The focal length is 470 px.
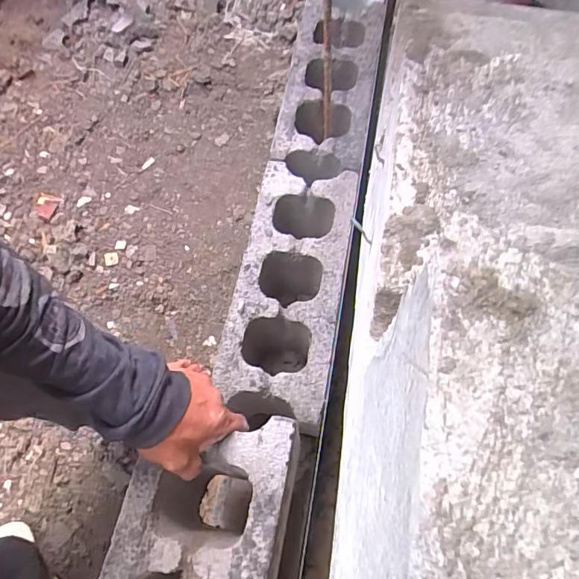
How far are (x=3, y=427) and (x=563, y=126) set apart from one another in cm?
115.3

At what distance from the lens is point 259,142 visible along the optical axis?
1375 millimetres

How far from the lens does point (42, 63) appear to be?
5.190ft

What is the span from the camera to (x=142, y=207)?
1.280 metres

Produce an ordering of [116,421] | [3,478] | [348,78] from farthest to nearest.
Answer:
[3,478], [348,78], [116,421]

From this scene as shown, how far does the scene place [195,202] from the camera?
1293 mm

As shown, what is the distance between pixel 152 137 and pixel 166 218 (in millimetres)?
301

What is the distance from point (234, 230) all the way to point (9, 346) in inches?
36.05

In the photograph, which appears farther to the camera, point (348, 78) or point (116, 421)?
point (348, 78)

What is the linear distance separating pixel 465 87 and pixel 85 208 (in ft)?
3.668

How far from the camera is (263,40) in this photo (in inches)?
64.29

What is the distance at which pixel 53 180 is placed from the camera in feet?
4.343

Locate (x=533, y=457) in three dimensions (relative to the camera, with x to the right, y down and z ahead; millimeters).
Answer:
(54, 37, 105)

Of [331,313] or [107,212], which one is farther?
[107,212]

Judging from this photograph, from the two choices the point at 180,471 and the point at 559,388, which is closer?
the point at 559,388

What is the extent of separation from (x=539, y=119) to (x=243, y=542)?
1.492 feet

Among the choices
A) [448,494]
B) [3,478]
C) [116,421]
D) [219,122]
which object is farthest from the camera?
[219,122]

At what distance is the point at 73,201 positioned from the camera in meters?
1.286

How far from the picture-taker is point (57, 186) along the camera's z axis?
1314 millimetres

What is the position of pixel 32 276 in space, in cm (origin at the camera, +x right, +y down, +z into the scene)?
(-21.4, -1.1, 39.4)

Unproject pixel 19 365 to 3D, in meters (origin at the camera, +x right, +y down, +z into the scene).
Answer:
(-0.218, 0.061, 0.380)

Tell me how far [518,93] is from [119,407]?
42.9 centimetres

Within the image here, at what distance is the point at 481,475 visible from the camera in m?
0.104
